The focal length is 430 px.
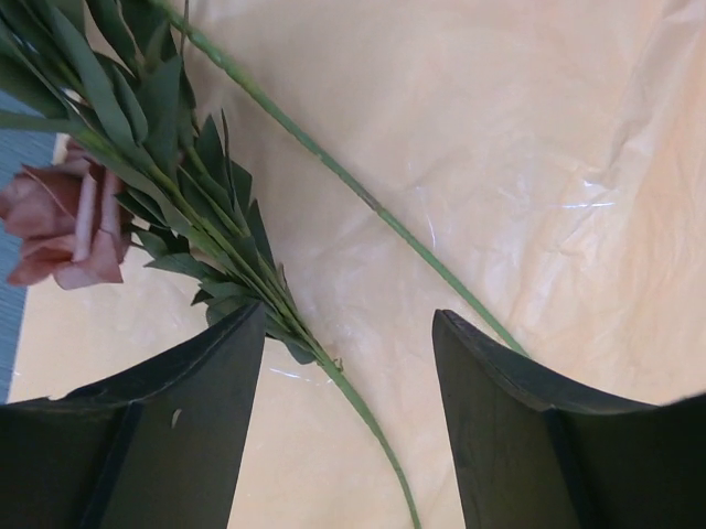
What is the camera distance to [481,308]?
0.823ft

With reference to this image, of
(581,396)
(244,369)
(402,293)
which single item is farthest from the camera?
(402,293)

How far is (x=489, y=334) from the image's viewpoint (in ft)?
0.846

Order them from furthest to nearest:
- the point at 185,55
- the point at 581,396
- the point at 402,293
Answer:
the point at 402,293 → the point at 185,55 → the point at 581,396

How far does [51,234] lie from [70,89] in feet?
0.155

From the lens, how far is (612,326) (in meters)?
0.281

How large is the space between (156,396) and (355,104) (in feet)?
0.548

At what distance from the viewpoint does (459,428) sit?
0.110 m

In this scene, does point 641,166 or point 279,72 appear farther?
point 641,166

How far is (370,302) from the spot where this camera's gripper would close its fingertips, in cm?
8.6

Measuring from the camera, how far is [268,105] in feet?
0.629

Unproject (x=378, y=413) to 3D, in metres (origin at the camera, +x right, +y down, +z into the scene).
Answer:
(0.015, 0.090, 0.258)

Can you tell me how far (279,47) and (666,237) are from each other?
0.255 meters

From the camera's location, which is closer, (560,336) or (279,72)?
(279,72)

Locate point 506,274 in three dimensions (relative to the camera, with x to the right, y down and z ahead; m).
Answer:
(0.088, 0.006, 0.249)

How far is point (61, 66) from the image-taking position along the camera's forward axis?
0.123 m

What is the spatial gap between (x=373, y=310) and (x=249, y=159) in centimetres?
10.1

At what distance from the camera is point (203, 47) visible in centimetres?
17.7

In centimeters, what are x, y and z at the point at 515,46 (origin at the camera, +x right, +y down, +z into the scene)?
(8.0, -10.7, 21.1)

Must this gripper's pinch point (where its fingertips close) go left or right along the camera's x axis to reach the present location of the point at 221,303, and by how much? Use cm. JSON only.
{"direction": "left", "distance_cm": 5.4}

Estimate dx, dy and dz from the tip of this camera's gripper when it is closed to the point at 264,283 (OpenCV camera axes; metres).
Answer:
(-0.037, -0.009, 0.039)

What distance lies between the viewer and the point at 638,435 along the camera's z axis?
0.151 ft

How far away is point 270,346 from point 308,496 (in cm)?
10.9

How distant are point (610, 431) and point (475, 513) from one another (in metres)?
0.062

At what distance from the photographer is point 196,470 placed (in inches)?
3.40

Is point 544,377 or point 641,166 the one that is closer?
point 544,377

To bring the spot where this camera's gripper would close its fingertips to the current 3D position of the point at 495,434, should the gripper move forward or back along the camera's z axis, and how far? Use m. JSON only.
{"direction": "back", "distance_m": 0.067}
